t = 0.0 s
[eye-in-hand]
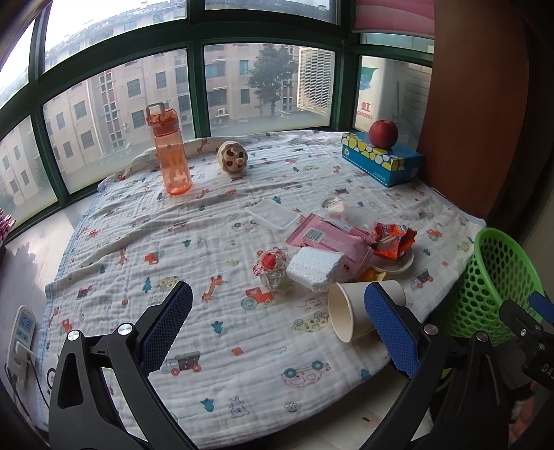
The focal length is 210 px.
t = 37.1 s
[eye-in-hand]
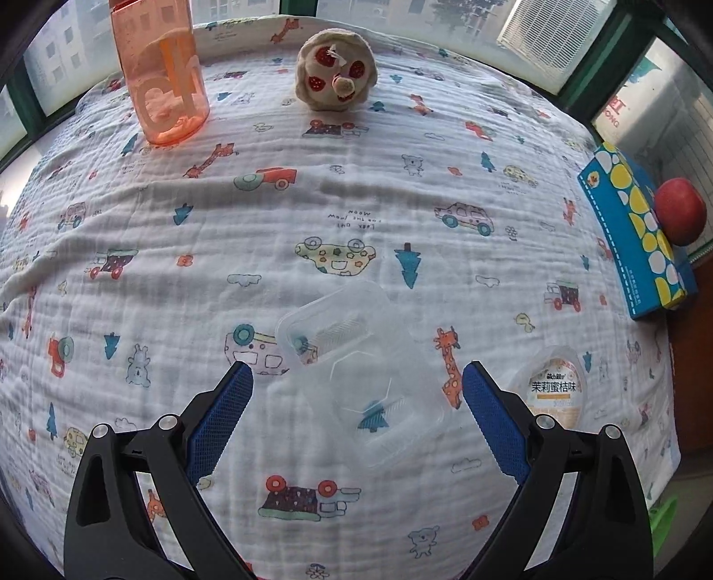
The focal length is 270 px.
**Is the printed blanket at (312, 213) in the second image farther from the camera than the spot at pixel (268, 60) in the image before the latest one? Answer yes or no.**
no

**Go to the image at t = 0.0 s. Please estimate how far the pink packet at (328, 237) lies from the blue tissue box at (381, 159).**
32.8 cm

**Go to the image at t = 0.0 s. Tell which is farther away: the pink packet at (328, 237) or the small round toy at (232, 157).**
the small round toy

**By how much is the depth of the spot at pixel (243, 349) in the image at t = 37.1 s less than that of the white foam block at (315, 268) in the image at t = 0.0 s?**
11.0 cm

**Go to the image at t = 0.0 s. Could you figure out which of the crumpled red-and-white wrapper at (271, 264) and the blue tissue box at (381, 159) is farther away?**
the blue tissue box

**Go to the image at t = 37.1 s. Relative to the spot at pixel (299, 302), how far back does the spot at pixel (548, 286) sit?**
3.7 cm

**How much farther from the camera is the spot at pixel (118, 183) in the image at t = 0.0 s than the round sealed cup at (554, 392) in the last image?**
42.6 cm

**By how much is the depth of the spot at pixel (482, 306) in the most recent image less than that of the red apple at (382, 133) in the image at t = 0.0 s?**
31.3 cm

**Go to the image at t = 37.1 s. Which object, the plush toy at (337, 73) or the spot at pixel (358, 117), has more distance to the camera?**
the spot at pixel (358, 117)

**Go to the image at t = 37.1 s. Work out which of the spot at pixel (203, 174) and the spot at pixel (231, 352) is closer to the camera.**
the spot at pixel (231, 352)

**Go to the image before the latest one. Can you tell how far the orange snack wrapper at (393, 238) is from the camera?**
31.4 cm

